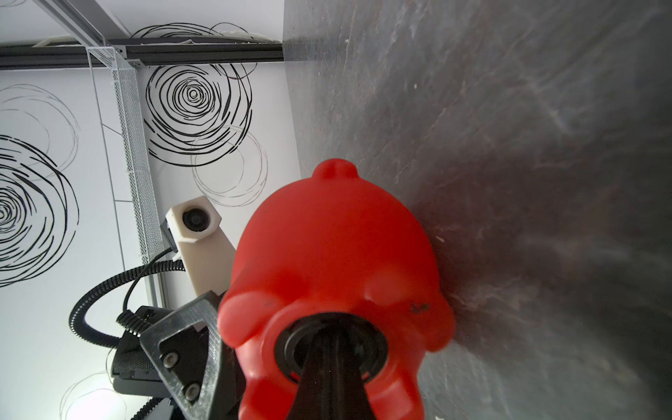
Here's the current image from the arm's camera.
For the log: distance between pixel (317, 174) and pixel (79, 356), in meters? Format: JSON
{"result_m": 0.791}
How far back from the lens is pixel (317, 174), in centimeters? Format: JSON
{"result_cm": 11.5}
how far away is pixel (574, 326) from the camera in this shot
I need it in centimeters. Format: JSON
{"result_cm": 6.6}
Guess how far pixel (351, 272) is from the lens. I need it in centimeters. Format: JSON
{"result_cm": 7.8}
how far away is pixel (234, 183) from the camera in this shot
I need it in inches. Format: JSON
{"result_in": 24.7}
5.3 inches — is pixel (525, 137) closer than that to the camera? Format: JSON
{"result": true}
